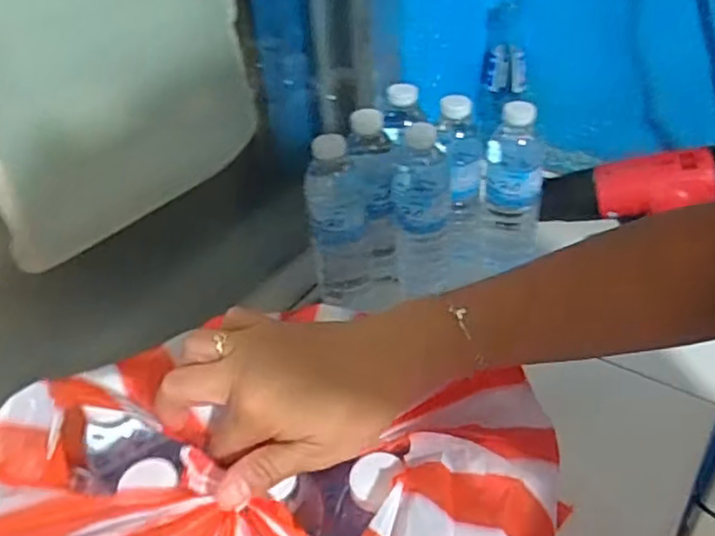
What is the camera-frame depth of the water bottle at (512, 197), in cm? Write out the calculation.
Opposite edges: (519, 99), (508, 269)
Physical span across the view: about 18.8 cm
Apparent span = sqrt((519 - 508)^2 + (269 - 99)^2) = 170 px
Focal length: about 690 px
Depth = focal length * physical span / apparent span = 690 * 18.8 / 170 = 76.3 cm
